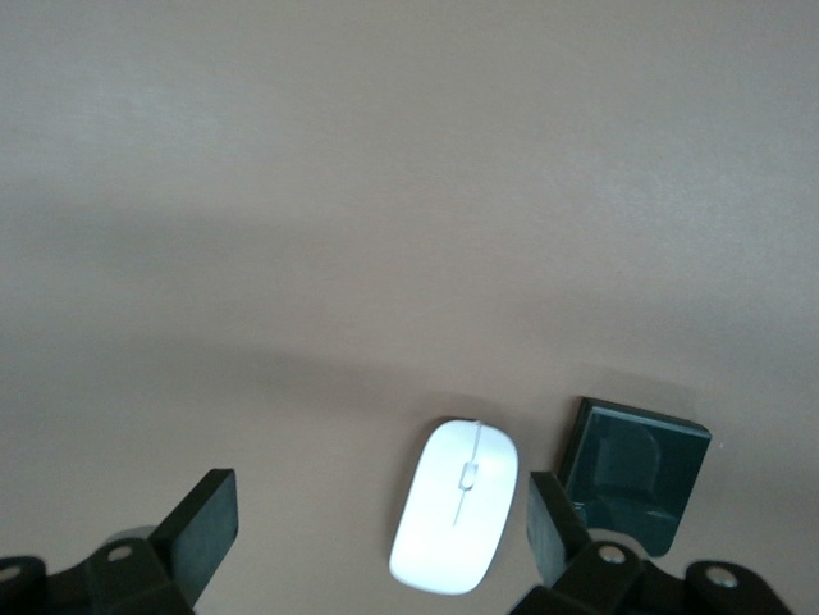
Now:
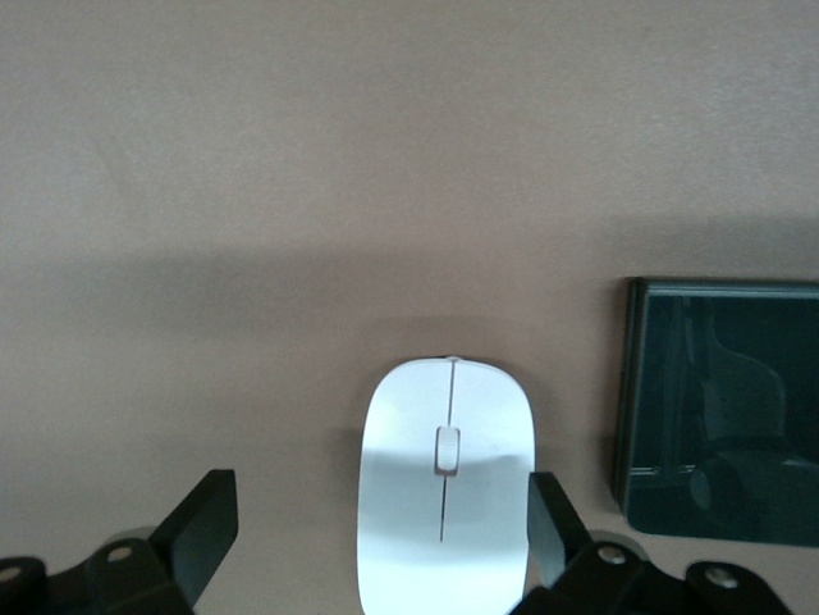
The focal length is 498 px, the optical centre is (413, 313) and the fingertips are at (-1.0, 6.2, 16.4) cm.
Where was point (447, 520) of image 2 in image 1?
[459, 516]
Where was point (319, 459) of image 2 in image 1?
[380, 471]
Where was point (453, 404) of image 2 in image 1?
[477, 450]
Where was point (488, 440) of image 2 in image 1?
[492, 473]
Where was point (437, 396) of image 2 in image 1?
[467, 443]
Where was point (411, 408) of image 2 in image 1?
[451, 447]
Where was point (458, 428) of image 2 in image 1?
[477, 464]
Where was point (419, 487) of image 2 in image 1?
[447, 495]
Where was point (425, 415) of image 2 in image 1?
[458, 453]
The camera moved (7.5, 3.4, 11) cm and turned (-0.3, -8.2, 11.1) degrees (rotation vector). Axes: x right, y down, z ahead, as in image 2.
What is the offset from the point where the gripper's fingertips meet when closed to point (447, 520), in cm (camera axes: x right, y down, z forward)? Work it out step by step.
Match in image 1: (459, 516)
Lens distortion: small
Without the rotation = (459, 516) rotated by (0.3, 8.2, -11.1) degrees = (571, 499)
Disparity in x = 571 − 447 = 124 px
Pixels from centre = 571 − 413 = 158 px
Depth = (focal length × move right − pixels from centre × move ahead) ÷ disparity = (498 × 7.5 − 158 × 11) ÷ 124 = (3735 − 1738) ÷ 124 = 1997 ÷ 124 = 16.1 cm
Right of the camera = (x − centre x) × depth ÷ focal length = (447 − 413) × 16.1 ÷ 498 = 1.1 cm
Down from the camera = (y − centre y) × depth ÷ focal length = (520 − 313) × 16.1 ÷ 498 = 6.7 cm
From the fingertips = (right, down, depth) − fingertips = (1.1, 6.7, 16.1) − (-1.0, 6.2, 16.4) = (2.1, 0.5, -0.3) cm
If I closed now, would that point be between the fingertips? maybe
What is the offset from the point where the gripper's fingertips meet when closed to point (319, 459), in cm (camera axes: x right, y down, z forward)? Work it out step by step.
Match in image 1: (380, 471)
Lens distortion: small
Without the rotation = (380, 471) rotated by (0.3, 8.2, -11.1) degrees = (482, 465)
Disparity in x = 482 − 319 = 163 px
Pixels from centre = 482 − 413 = 69 px
Depth = (focal length × move right − pixels from centre × move ahead) ÷ disparity = (498 × 7.5 − 69 × 11) ÷ 163 = (3735 − 759) ÷ 163 = 2976 ÷ 163 = 18.3 cm
Right of the camera = (x − centre x) × depth ÷ focal length = (319 − 413) × 18.3 ÷ 498 = -3.5 cm
Down from the camera = (y − centre y) × depth ÷ focal length = (459 − 313) × 18.3 ÷ 498 = 5.4 cm
From the fingertips = (right, down, depth) − fingertips = (-3.5, 5.4, 18.3) − (-1.0, 6.2, 16.4) = (-2.5, -0.8, 1.9) cm
If I closed now, would that point be between the fingertips? no
